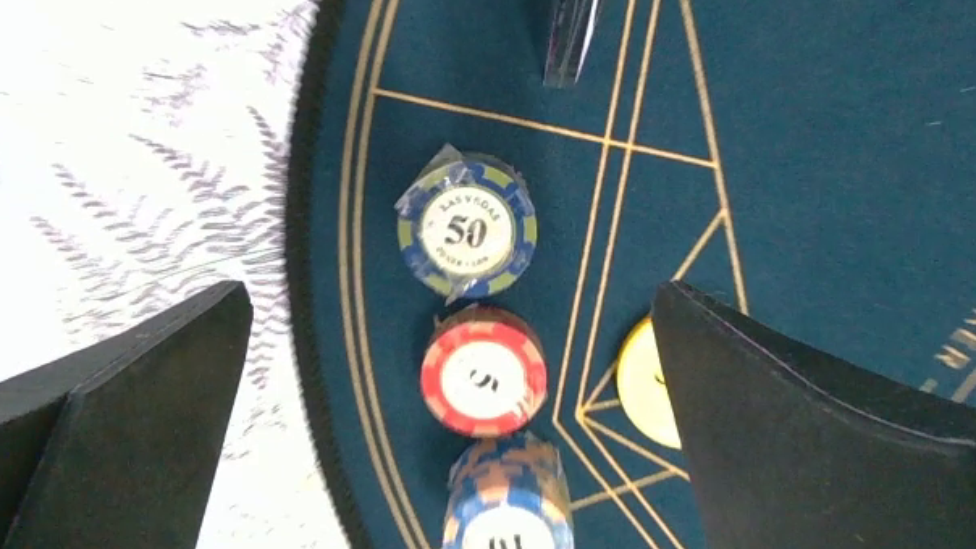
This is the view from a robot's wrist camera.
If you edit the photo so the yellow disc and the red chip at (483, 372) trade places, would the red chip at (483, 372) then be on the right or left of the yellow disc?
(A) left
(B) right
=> B
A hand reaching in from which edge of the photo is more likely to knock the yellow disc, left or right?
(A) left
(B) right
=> B
